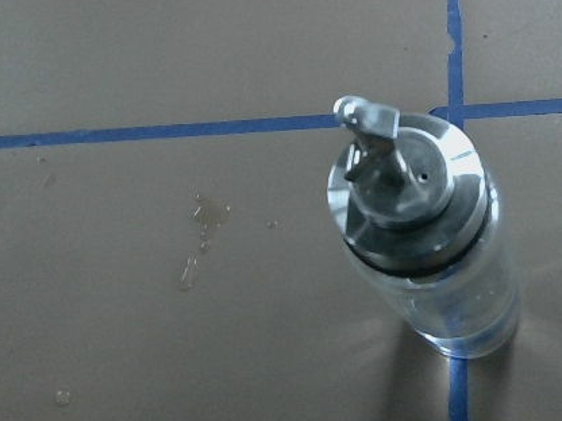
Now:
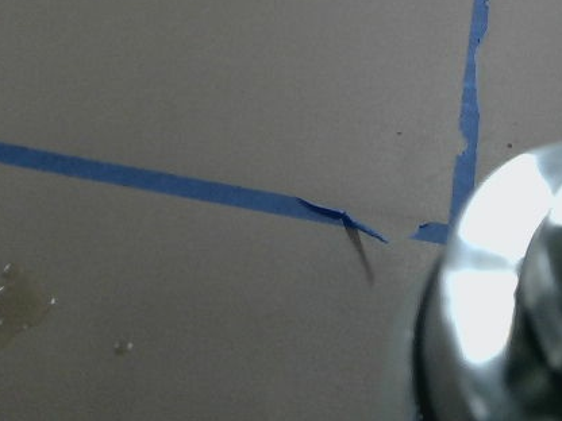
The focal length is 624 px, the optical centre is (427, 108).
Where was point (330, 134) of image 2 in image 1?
[359, 63]
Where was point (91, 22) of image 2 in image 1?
[187, 26]
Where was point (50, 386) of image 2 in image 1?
[242, 251]
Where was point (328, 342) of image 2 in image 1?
hidden
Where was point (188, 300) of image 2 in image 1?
[299, 191]
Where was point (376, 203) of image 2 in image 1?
[398, 103]
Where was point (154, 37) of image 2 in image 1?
[229, 24]
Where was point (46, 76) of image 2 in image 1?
[175, 74]
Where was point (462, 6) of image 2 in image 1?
out of view
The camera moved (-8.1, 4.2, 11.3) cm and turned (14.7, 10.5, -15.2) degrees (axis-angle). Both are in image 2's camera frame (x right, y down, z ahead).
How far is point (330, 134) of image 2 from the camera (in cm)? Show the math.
Same point in image 1: (359, 63)
Lens distortion: small
Corrected for the turn = (359, 63) rotated by (-14.7, -10.5, 15.2) degrees = (232, 191)
Parallax in x = 232 - 330 = -98 px
Pixels from centre = 232 - 427 = -195 px
Depth = (focal length * move right - pixels from centre * move ahead) / parallax = (624 * (-8.1) - (-195) * 11.3) / (-98) = (-5054.4 - (-2203.5)) / (-98) = -2850.9 / (-98) = 29.1 cm
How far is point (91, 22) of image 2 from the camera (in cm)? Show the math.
Same point in image 1: (187, 26)
Lens distortion: small
Corrected for the turn = (187, 26) rotated by (-14.7, -10.5, 15.2) degrees = (61, 104)
Parallax in y = 104 - 22 = 82 px
Pixels from centre = 104 - 108 = -4 px
Depth = (focal length * move down - pixels from centre * move ahead) / parallax = (624 * 4.2 - (-4) * 11.3) / 82 = (2620.8 - (-45.2)) / 82 = 2666 / 82 = 32.5 cm
